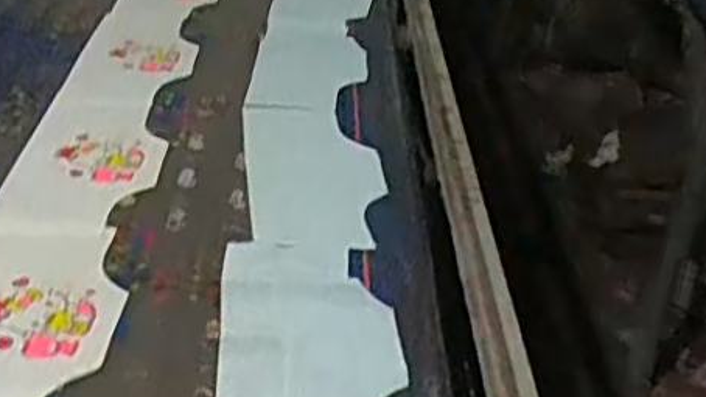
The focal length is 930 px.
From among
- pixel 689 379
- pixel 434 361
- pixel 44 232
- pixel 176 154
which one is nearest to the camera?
pixel 434 361

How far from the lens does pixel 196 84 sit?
1097 mm

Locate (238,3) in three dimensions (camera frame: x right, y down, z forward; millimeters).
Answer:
(-166, -282, 1368)

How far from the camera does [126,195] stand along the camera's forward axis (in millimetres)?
864

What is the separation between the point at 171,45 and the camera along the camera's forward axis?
3.870 ft

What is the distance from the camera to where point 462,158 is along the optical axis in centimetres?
106.5

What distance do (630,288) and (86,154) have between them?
190.3 centimetres

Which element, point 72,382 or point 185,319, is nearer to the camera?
point 72,382

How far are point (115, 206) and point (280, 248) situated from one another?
16.5 centimetres

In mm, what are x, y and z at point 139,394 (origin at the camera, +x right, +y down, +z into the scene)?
(-147, 135, 644)

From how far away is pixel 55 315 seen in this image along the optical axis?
28.01 inches

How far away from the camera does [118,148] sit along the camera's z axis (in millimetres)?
947

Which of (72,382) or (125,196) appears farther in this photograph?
(125,196)

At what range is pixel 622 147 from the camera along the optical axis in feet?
8.919

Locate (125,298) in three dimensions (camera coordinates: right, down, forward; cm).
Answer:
(-17.9, 7.8, 73.7)

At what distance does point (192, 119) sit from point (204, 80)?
0.107 metres

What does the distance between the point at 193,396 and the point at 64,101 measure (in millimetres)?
474

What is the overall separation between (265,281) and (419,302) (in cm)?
12.7

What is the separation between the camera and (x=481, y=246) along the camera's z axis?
2.755 feet

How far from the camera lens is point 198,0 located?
1349 mm

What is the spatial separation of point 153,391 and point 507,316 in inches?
11.68

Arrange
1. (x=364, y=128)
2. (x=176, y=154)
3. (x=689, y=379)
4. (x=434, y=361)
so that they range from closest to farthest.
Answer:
(x=434, y=361) → (x=176, y=154) → (x=364, y=128) → (x=689, y=379)

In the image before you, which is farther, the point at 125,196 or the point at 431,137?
the point at 431,137
